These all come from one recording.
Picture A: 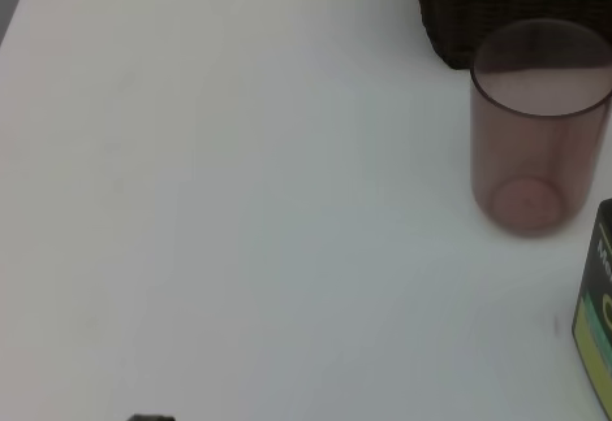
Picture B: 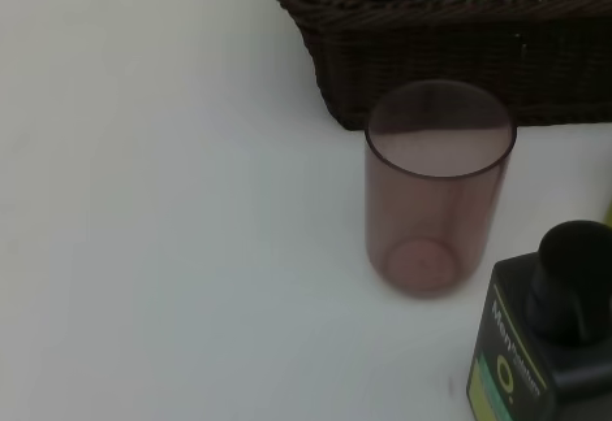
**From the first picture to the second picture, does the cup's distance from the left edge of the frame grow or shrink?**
shrink

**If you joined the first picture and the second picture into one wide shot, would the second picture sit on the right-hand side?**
yes

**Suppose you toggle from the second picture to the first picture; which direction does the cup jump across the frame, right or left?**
right

